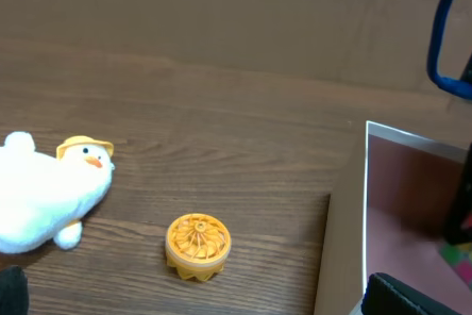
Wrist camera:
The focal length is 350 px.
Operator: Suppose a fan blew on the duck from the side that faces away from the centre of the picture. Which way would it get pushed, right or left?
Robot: right
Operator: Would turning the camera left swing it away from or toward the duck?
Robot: toward
